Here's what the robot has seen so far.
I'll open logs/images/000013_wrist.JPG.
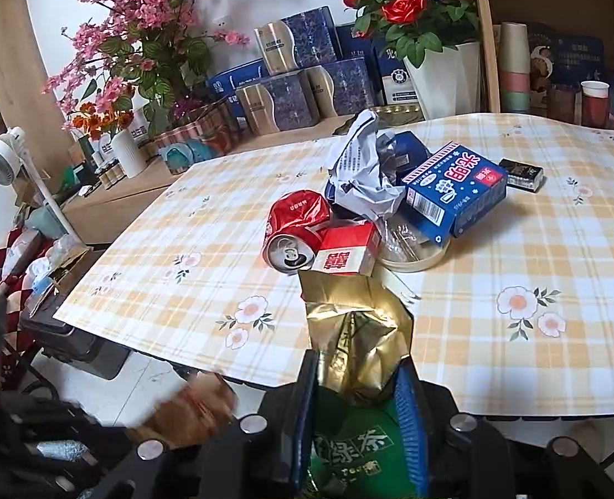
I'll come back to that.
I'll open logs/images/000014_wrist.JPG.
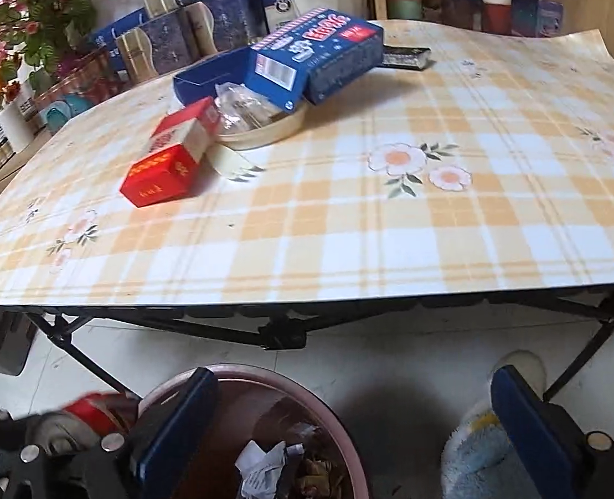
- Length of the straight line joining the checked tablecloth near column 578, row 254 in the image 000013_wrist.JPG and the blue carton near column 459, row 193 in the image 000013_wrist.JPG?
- Estimated: 14.7 cm.
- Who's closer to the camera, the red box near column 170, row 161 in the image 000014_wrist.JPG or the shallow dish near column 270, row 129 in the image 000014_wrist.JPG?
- The red box is closer to the camera.
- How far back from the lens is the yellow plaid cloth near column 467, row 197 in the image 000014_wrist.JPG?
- Its depth is about 17.8 cm.
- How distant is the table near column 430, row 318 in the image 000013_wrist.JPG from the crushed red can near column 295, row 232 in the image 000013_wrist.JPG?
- Around 16.1 cm.
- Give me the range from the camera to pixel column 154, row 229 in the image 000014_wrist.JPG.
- Depth: 21.9 cm.
